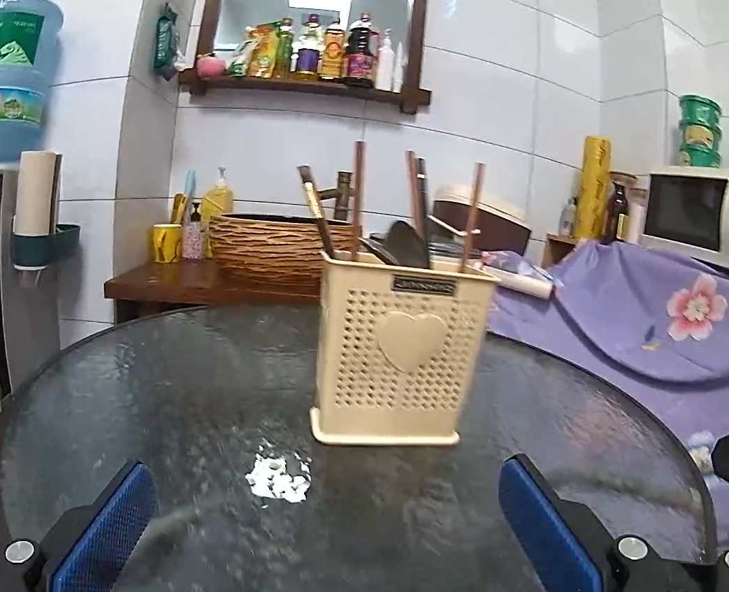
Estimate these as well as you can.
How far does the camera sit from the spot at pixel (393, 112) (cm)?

about 127.9 cm

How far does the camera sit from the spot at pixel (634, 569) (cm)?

about 5.6 cm

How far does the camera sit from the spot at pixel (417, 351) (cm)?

about 33.9 cm

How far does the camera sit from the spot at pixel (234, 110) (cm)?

about 120.6 cm

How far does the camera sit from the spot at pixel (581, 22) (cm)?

about 127.3 cm

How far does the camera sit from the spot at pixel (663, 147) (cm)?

about 105.4 cm

